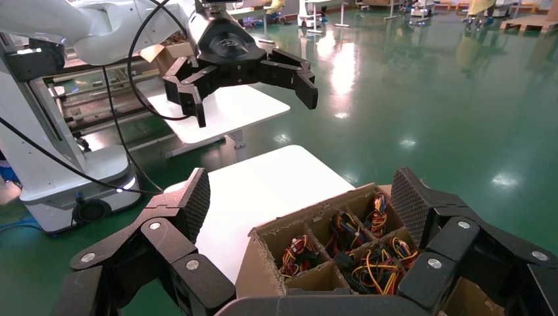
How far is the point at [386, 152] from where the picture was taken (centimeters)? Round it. Around 232 centimeters.
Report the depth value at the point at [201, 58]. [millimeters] It's roughly 315 millimeters from the lens.
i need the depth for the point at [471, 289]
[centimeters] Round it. Around 38 centimeters.
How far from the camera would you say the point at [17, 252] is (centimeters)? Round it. Its depth is about 172 centimeters.
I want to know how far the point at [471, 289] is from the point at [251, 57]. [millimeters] They're about 415 millimeters apart.
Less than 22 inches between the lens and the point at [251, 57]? Yep
